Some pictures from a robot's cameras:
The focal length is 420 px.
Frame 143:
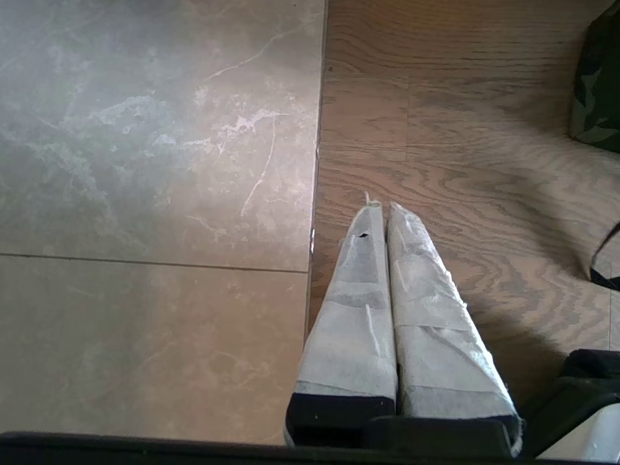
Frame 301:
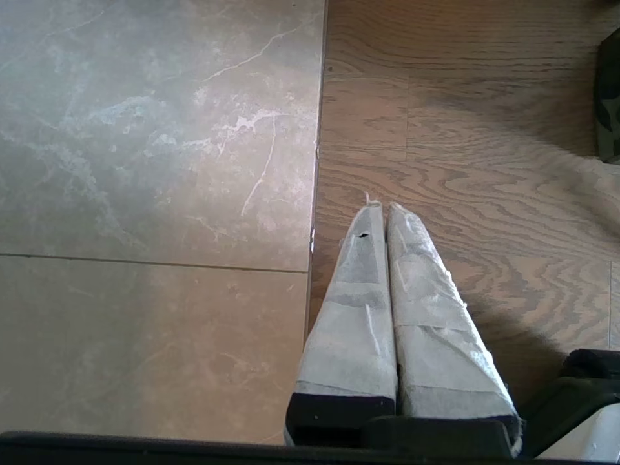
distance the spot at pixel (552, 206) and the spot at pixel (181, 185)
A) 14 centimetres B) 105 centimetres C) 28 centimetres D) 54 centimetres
D)

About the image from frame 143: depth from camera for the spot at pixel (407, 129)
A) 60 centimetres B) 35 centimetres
A)

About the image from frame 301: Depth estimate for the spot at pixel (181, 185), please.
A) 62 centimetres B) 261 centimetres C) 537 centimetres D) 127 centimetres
A)

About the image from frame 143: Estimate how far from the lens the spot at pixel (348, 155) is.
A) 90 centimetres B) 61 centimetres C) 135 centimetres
B)

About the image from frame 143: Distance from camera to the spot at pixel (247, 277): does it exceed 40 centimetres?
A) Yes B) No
A)

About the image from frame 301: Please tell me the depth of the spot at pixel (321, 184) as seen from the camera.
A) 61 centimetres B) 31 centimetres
A)

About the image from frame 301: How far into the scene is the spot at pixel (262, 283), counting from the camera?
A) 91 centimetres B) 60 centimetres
B)

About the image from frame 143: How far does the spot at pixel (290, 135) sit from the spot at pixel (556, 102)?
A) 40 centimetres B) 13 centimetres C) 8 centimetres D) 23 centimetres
A)

